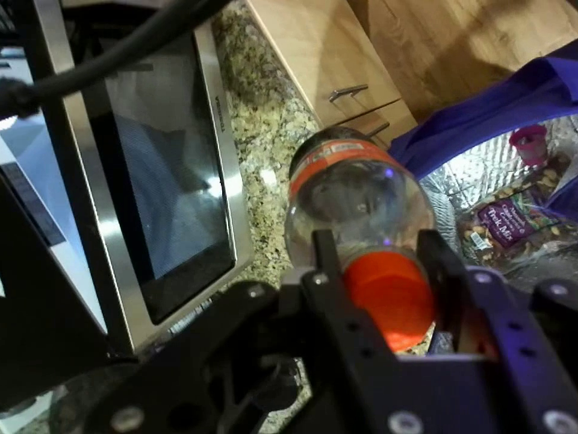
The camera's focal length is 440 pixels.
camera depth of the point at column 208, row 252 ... 596 millimeters
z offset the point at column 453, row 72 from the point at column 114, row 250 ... 853 millimeters
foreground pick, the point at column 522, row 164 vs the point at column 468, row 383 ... the point at column 468, row 383
